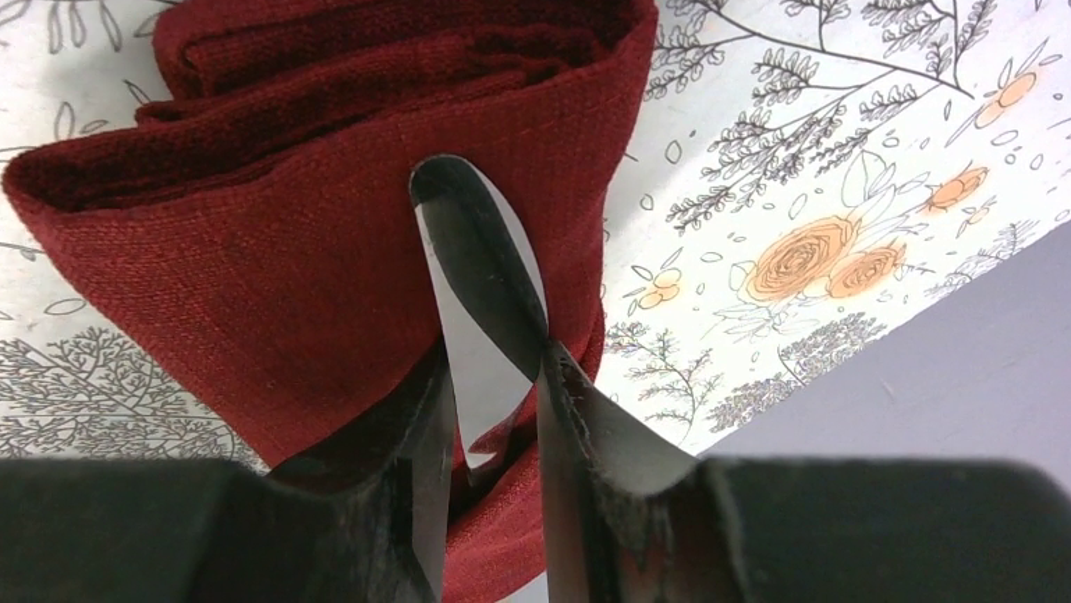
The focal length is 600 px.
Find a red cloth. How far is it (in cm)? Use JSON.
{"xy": [387, 52], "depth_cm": 9.1}
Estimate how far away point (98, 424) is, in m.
0.147
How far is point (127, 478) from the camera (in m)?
0.033
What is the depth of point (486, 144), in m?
0.098
